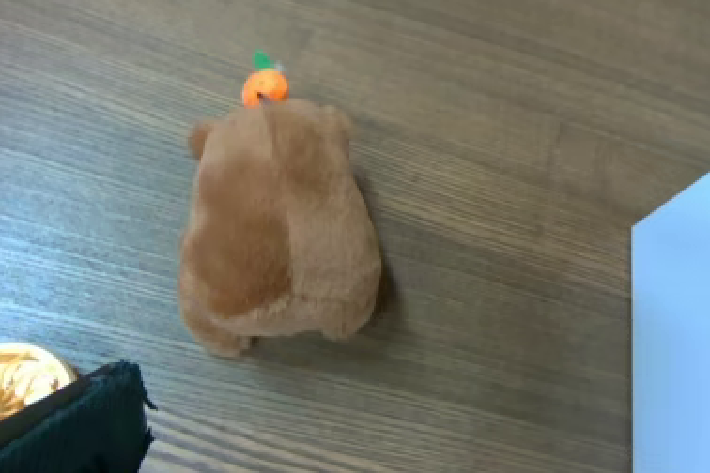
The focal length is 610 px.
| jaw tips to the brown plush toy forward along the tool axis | 11 cm |
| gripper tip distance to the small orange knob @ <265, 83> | 22 cm |
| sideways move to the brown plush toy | left: 6 cm |
